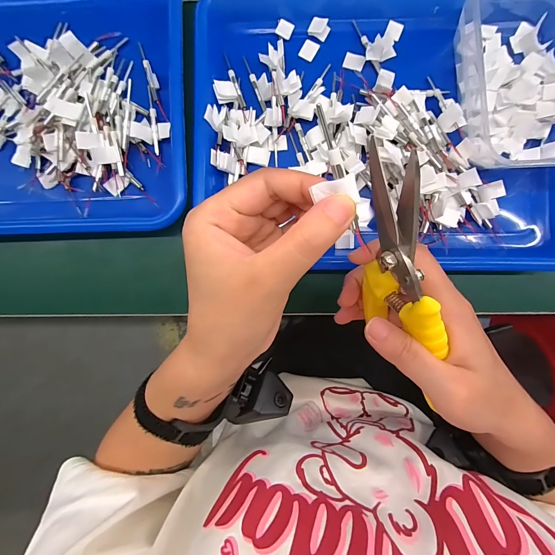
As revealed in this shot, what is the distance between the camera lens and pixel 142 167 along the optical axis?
288 mm

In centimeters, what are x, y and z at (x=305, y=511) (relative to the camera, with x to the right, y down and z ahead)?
(1.8, 13.7, 18.8)

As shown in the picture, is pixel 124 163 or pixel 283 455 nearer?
pixel 283 455

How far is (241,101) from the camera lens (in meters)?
0.278

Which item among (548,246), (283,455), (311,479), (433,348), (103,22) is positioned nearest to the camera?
(433,348)

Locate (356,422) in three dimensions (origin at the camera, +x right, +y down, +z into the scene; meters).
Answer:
(0.070, 0.126, 0.271)

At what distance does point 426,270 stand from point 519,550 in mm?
153

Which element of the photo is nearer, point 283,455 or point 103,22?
point 283,455

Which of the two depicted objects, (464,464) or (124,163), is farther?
(124,163)

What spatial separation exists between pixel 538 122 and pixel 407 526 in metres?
0.319

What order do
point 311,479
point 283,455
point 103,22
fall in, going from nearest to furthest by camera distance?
point 311,479, point 283,455, point 103,22

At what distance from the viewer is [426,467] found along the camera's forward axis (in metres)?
0.210

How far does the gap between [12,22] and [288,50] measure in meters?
0.270

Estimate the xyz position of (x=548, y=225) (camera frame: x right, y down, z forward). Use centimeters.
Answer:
(24.3, -4.7, 25.6)

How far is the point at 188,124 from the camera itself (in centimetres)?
26.9

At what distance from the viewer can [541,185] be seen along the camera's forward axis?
0.848ft

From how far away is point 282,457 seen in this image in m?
0.228

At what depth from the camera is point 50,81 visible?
0.920 ft

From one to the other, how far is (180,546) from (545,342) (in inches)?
29.45

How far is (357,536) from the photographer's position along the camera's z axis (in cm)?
17.4

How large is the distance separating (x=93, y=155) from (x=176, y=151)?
7.5cm

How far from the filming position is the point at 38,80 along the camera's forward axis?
27.7cm

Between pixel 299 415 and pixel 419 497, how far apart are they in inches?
4.82
